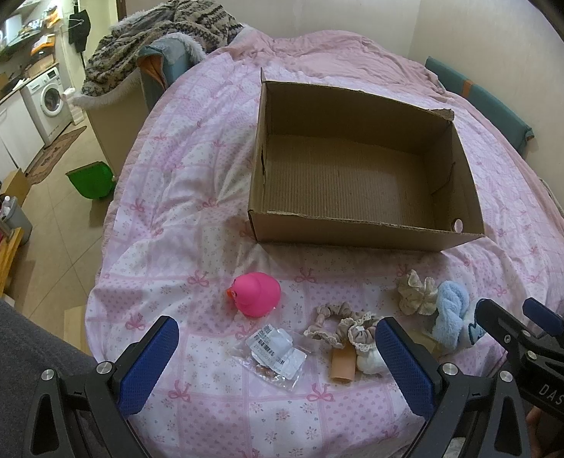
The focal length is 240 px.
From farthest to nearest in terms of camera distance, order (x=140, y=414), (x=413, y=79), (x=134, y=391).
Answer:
(x=413, y=79)
(x=140, y=414)
(x=134, y=391)

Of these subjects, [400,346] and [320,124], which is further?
[320,124]

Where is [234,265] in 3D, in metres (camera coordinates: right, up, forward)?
(-0.053, -0.040, 0.256)

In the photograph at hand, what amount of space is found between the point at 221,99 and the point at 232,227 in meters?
0.362

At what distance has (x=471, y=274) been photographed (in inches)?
10.09

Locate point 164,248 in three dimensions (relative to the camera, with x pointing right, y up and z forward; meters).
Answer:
(-0.141, -0.021, 0.257)

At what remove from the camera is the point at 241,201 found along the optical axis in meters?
0.311

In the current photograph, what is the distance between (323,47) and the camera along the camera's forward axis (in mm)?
1103

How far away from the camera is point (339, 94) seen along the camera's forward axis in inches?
10.32

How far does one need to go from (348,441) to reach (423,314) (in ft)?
0.496

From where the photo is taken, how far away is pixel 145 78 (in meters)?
0.408

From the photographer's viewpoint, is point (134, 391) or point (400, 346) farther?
point (400, 346)

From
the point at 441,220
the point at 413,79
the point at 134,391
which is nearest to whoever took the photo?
the point at 134,391

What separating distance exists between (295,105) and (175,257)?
24.6 cm

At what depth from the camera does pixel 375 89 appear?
76.5 cm

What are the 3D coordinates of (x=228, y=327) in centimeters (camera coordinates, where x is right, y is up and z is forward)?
(-5.3, -9.7, 21.4)

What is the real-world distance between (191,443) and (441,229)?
408 millimetres

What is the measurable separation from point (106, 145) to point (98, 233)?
402 millimetres

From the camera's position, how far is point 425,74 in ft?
3.223

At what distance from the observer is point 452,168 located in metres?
0.271

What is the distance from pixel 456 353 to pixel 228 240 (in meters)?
0.298

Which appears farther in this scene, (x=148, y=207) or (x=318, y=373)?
(x=148, y=207)

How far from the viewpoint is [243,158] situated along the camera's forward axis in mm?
369
